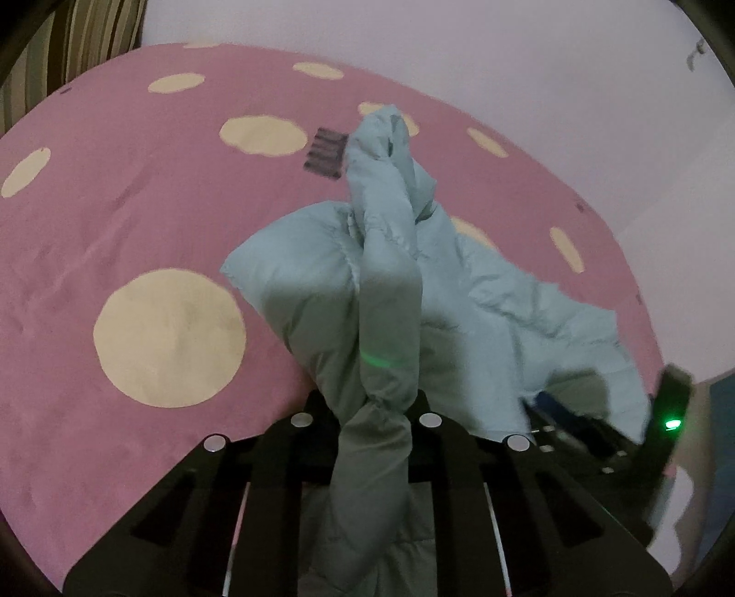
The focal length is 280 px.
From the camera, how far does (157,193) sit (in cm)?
18.3

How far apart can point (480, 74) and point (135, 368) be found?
83.2 centimetres

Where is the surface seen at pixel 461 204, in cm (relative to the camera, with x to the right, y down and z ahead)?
(12.4, -12.6, 34.0)

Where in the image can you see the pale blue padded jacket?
(390, 294)

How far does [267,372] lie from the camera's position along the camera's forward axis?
0.520ft

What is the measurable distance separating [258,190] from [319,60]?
1.764 feet

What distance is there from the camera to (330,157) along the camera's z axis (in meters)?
0.29

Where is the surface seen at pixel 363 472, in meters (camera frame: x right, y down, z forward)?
(-0.001, 0.045, 0.065)

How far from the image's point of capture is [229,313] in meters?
0.17

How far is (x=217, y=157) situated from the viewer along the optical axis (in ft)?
0.75

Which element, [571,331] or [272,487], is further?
[571,331]

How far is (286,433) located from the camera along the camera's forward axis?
7.1 centimetres

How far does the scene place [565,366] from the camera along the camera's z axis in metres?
0.22

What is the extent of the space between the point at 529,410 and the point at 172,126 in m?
0.46

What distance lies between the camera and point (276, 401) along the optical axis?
152 millimetres

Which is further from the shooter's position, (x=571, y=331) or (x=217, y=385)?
(x=571, y=331)

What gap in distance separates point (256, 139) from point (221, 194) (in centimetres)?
10.2

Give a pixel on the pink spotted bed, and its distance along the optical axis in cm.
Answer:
(137,193), 17.5 cm
